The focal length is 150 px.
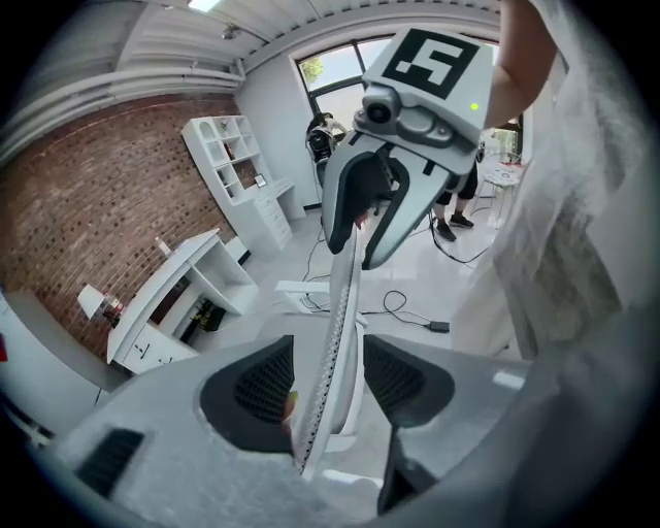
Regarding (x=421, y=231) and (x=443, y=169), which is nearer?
(x=443, y=169)

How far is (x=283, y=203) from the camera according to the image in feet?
8.405

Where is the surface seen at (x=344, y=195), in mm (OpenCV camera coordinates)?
(12, -54, 124)

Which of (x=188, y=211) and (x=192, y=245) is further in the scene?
(x=188, y=211)

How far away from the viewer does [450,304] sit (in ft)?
2.878

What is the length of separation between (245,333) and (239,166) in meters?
2.339

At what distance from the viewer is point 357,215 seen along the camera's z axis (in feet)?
0.477

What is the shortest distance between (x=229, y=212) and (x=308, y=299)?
1.562 metres

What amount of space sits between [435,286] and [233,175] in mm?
2480

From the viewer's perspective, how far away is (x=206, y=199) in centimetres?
159.8

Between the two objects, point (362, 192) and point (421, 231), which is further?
point (421, 231)

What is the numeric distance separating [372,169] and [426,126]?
0.181ft

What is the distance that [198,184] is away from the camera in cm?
146.6

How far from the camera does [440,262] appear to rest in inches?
45.16

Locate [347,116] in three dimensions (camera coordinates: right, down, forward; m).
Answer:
(0.265, -2.333, 1.986)

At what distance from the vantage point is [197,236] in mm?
1233

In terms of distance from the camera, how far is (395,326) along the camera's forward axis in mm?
904

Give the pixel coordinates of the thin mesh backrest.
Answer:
[334, 340]
